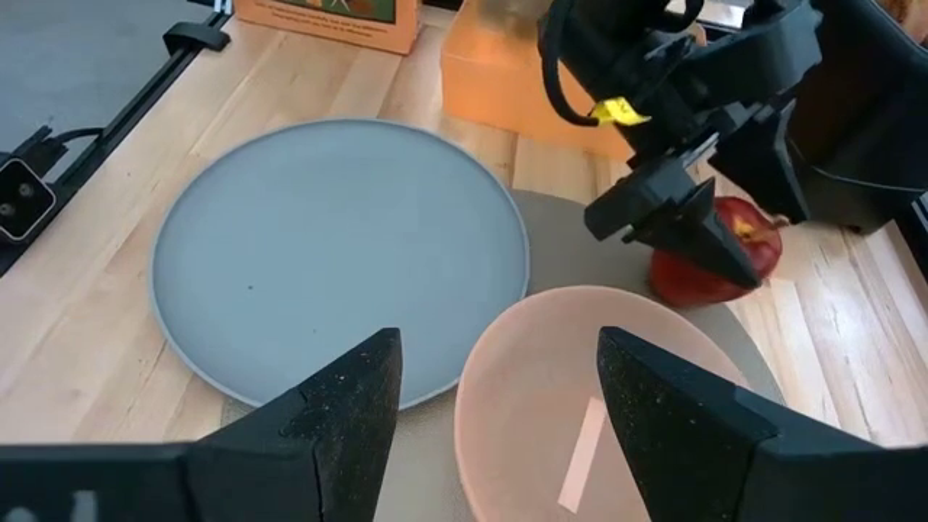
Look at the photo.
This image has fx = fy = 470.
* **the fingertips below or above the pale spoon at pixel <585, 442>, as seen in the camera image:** Above
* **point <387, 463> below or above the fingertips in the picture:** Below
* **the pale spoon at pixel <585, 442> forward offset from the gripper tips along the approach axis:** 5.5 inches
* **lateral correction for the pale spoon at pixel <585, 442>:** Right
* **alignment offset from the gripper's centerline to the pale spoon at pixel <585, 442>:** 2.7 inches to the right, 6.0 inches down
